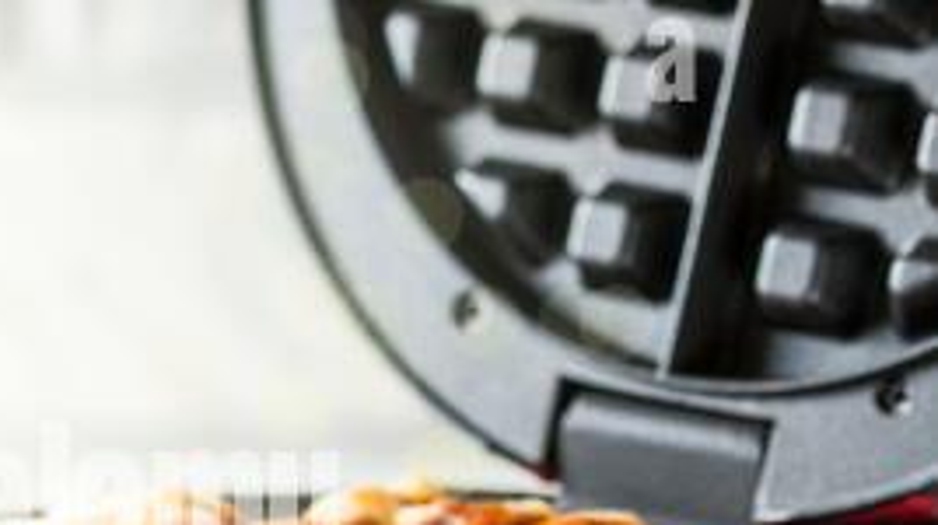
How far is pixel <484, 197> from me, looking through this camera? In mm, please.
809 mm.

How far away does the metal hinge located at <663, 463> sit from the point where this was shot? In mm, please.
777 mm.

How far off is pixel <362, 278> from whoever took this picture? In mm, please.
819 mm.

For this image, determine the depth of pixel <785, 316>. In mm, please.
767 mm.

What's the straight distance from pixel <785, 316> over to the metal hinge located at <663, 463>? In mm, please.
39 mm.

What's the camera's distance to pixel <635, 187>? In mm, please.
790 mm.

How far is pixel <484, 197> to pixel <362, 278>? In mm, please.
32 mm.

